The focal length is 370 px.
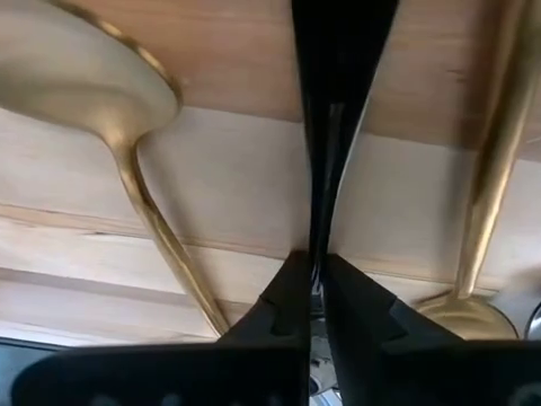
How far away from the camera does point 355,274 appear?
0.085 meters

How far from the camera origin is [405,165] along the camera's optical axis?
0.240ft

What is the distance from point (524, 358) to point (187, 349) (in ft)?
0.109

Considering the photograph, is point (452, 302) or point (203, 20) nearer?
point (203, 20)

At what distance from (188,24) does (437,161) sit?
0.171 ft

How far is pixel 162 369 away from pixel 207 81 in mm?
47

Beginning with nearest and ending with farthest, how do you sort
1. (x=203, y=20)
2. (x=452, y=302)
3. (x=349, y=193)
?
(x=203, y=20)
(x=349, y=193)
(x=452, y=302)

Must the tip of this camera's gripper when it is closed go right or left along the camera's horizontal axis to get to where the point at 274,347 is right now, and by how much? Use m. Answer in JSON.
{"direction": "left", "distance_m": 0.016}

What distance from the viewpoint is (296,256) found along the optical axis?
97mm

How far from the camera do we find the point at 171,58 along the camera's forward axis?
0.062 meters

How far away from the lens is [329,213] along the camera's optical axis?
8.6 cm

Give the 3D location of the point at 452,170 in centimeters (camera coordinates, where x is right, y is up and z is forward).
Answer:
(3.7, 0.7, 7.2)

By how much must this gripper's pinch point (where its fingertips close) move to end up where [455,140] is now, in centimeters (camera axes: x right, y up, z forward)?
(1.8, 3.0, -4.2)

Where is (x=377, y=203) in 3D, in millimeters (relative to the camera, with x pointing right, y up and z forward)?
(25, 0, 83)

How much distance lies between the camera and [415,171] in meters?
0.074

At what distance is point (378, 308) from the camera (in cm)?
6.9

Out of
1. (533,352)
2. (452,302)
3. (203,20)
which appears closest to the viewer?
(533,352)

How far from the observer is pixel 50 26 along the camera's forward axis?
0.195 feet

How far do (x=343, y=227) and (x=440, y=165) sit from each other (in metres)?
0.028

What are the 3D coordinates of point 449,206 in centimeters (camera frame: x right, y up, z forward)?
(4.1, -0.1, 8.0)

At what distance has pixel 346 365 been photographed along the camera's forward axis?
7.8 centimetres

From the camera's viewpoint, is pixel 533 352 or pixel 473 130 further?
pixel 473 130

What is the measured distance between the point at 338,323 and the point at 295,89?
0.052m

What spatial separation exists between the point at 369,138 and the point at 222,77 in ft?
0.096

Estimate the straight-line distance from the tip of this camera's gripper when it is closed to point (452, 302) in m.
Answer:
0.041

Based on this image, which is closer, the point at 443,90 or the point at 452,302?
the point at 443,90
